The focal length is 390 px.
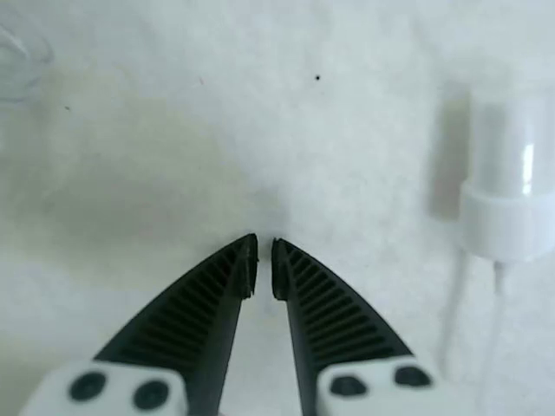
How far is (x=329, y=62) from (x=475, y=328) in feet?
0.41

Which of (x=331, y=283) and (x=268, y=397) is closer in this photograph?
(x=331, y=283)

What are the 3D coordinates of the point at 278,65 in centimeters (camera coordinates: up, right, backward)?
(4.6, -0.2, -12.7)

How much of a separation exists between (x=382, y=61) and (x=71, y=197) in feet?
0.39

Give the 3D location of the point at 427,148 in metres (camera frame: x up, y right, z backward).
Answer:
(0.021, 0.050, -0.137)

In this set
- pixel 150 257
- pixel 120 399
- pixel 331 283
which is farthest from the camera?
pixel 150 257

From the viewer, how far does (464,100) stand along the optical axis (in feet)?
0.43

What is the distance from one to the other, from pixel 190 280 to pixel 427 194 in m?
0.09

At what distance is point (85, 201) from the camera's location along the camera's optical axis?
145mm

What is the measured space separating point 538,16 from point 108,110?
0.462 ft

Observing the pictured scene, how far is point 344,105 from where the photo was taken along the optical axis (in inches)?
5.18

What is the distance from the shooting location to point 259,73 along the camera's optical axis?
128 millimetres

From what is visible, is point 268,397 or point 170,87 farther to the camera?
point 268,397

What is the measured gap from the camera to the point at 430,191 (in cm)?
14.3

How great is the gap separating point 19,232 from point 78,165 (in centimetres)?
3.9

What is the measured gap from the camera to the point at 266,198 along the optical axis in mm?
145

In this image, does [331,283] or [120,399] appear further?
[331,283]

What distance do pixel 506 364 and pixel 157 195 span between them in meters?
0.17

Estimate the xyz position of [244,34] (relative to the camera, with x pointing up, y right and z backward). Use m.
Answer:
(0.054, -0.013, -0.123)

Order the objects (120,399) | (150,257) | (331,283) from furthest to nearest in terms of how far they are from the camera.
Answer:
(150,257) > (331,283) > (120,399)

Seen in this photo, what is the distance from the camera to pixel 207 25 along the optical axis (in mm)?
122

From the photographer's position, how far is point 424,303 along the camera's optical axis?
0.16m

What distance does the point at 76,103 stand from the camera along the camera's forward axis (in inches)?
5.17
